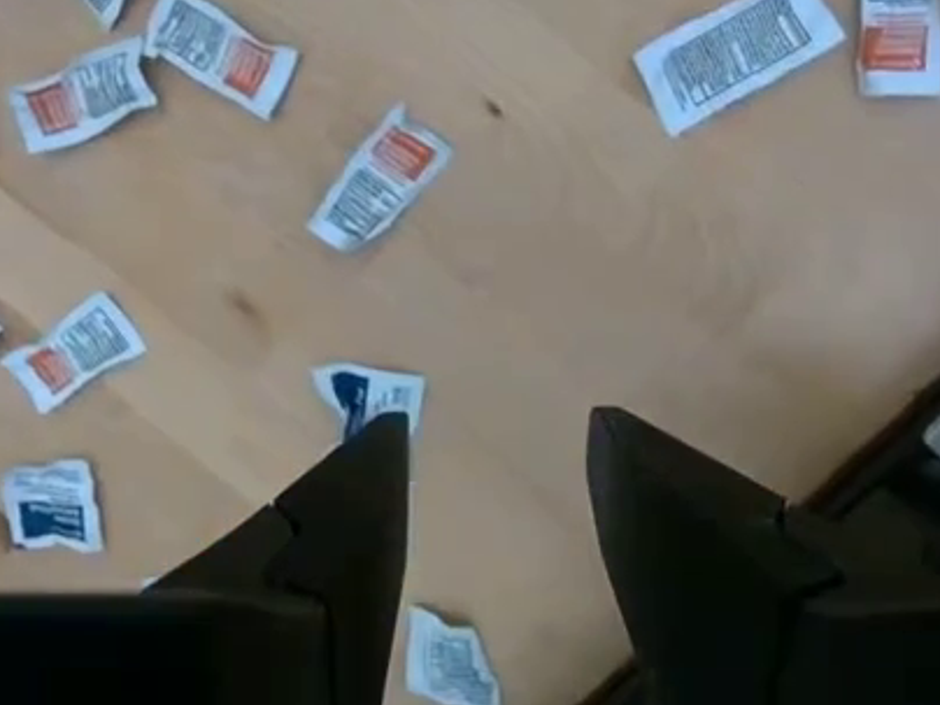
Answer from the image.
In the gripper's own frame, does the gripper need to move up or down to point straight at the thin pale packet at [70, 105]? up
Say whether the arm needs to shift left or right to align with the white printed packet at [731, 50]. right
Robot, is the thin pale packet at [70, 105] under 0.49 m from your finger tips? Yes.
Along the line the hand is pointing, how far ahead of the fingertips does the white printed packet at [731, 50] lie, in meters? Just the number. 0.180
